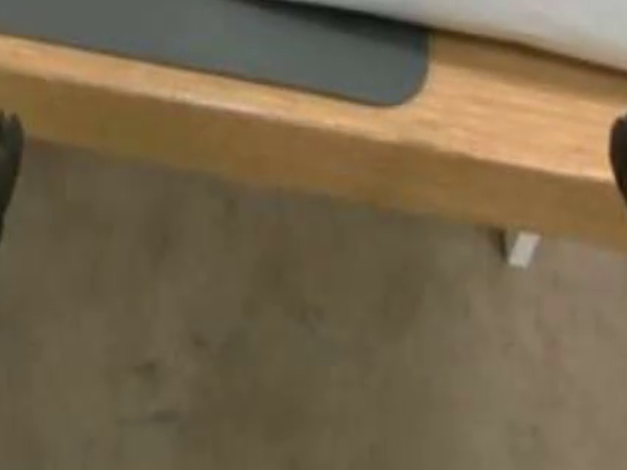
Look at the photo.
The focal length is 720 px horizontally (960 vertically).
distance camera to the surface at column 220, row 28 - 23 cm
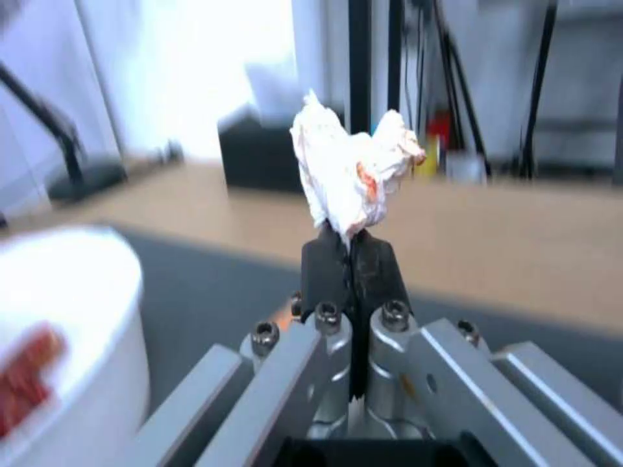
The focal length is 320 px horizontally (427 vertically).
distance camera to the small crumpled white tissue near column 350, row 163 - 12 cm
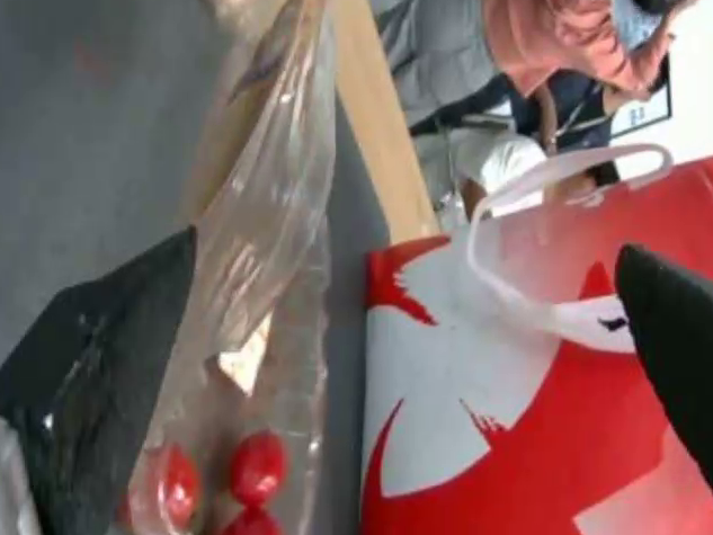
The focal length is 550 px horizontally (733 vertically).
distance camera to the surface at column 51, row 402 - 8 cm
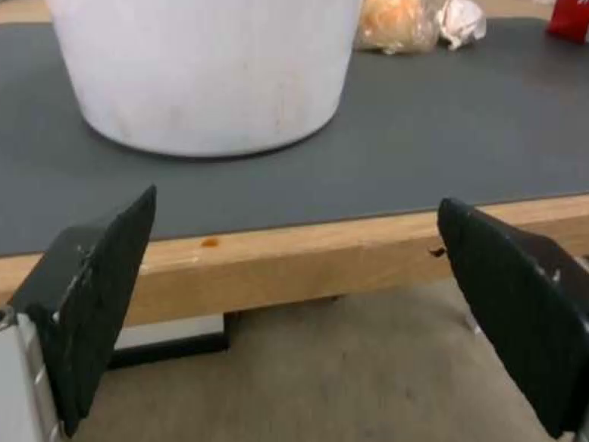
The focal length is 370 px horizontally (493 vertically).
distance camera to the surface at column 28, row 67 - 31 cm
